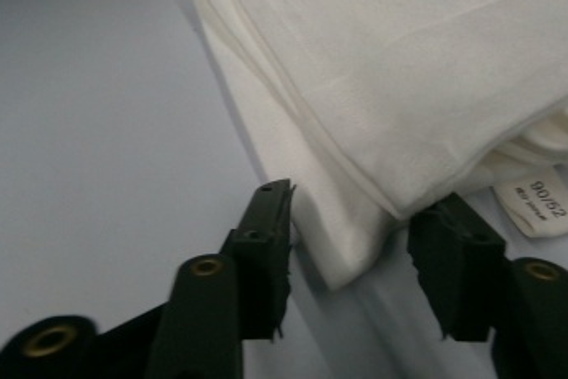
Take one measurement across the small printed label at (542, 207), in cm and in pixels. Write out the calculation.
Actual span ~ 2.0 cm
Edges: (522, 177), (560, 234)
Apparent span = sqrt((560 - 522)**2 + (234 - 177)**2) = 69 px
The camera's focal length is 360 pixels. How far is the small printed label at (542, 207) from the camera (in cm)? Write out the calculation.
Depth = focal length * actual span / apparent span = 360 * 2.0 / 69 = 10.4 cm
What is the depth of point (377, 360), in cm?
9.7
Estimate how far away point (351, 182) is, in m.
0.104
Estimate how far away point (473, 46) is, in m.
0.104
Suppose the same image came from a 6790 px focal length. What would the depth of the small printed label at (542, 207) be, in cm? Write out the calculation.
Depth = focal length * actual span / apparent span = 6790 * 2.0 / 69 = 196.8 cm
